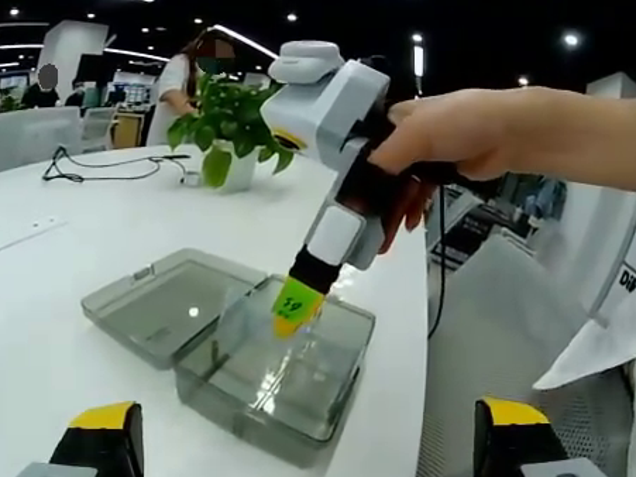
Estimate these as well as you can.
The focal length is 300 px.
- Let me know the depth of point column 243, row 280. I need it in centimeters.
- Point column 243, row 280 sits about 31.4cm away.
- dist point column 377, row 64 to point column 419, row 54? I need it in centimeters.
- Roughly 478.1cm in a straight line.
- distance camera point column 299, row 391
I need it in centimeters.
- 22.6cm.
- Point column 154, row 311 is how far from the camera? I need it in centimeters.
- 23.1cm.
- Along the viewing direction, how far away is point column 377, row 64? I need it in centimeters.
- Maybe 17.2cm.
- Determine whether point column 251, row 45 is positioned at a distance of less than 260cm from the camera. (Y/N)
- N.
